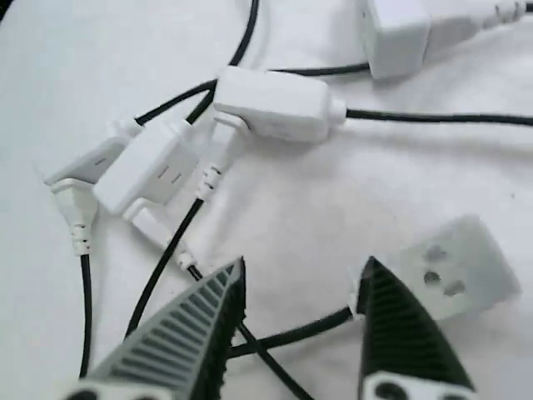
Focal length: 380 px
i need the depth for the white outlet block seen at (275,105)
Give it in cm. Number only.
14.3

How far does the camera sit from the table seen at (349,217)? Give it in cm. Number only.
14.7

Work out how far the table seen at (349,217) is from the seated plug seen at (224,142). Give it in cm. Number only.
5.8

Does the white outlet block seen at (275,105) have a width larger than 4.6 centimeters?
No

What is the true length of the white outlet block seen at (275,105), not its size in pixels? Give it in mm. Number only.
51

